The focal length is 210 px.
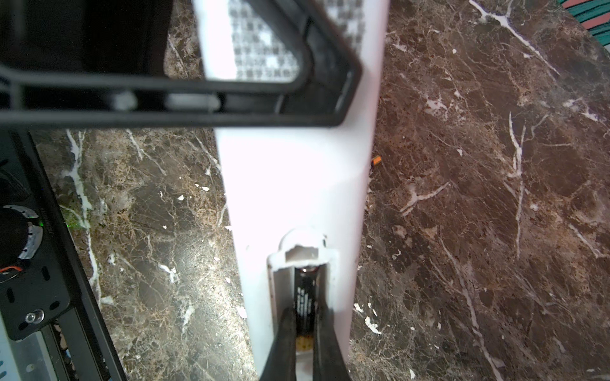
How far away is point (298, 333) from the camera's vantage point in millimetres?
88

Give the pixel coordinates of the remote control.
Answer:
[290,185]

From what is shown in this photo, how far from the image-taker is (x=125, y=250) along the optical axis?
250mm

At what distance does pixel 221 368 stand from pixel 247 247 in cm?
23.2

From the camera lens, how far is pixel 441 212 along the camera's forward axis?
0.25m

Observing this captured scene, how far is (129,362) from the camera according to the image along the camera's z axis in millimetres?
229

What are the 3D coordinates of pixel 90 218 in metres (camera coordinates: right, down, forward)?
(-0.256, 0.023, 0.258)

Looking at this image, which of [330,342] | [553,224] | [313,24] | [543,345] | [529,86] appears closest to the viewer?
[313,24]

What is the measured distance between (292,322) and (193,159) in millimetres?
248

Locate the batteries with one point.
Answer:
[305,294]

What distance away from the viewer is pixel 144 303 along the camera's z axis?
24.0 centimetres

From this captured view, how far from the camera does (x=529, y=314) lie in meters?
0.23

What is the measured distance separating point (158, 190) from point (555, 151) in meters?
0.49

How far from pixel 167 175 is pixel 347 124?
27.4cm

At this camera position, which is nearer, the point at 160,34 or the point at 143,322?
the point at 160,34

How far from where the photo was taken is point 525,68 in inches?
11.21

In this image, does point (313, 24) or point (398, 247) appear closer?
point (313, 24)

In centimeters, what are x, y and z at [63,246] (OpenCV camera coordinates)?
(-28.1, 5.3, 25.0)

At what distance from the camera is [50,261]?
23.9cm
